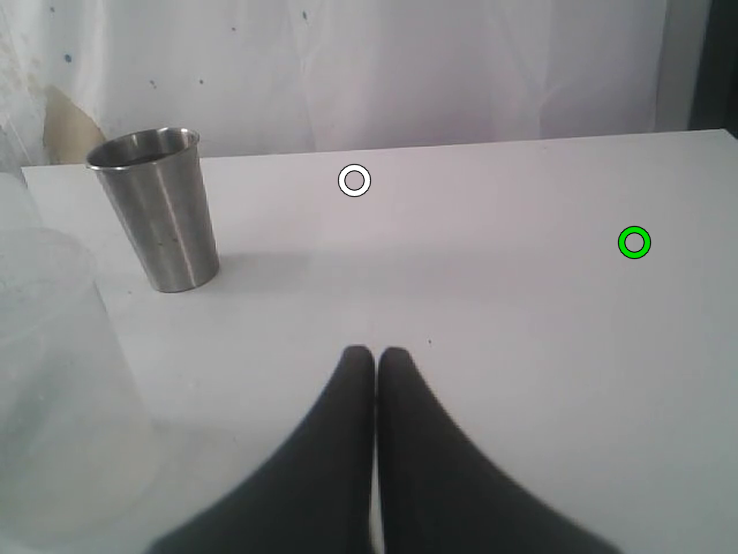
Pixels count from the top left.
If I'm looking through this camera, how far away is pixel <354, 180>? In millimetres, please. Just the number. 652
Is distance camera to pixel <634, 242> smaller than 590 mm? yes
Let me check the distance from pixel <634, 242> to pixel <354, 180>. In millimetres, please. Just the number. 312
